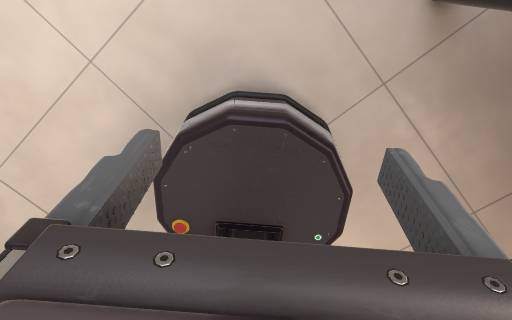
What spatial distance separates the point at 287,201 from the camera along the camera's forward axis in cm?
82.5

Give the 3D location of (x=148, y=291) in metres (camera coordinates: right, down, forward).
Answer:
(-0.021, 0.025, 0.063)

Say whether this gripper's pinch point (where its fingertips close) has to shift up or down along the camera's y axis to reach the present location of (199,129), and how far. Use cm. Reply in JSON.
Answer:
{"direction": "up", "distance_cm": 6.8}

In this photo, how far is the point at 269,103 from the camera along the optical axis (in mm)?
793

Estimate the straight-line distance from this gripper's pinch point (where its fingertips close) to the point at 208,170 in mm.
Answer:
639

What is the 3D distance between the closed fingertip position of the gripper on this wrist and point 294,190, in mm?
655

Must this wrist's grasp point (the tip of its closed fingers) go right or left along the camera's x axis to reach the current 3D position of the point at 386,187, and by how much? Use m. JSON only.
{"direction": "right", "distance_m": 0.055}

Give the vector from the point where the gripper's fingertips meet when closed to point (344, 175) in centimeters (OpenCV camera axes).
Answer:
(20.8, 4.0, 62.4)

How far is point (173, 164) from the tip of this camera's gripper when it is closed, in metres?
0.656

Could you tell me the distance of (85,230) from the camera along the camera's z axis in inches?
2.99

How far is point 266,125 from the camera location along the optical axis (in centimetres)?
72.8

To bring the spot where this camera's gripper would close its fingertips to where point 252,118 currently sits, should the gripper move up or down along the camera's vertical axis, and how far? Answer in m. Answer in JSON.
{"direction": "up", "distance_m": 0.091}

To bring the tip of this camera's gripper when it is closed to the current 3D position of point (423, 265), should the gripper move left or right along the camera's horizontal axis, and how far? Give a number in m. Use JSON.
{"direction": "right", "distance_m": 0.030}

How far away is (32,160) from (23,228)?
1.235m

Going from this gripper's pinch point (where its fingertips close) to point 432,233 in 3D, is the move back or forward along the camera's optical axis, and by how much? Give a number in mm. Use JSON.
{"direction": "back", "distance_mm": 52}

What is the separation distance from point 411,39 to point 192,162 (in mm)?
664

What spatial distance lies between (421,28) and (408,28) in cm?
3.4

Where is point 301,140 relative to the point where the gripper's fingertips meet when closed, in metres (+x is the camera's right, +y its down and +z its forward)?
(0.096, -0.043, 0.578)

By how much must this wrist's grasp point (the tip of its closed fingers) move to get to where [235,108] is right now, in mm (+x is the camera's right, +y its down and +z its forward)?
(-58, -123, 625)

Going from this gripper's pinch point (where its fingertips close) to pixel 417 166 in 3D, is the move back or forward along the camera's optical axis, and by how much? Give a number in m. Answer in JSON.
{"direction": "back", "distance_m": 0.021}
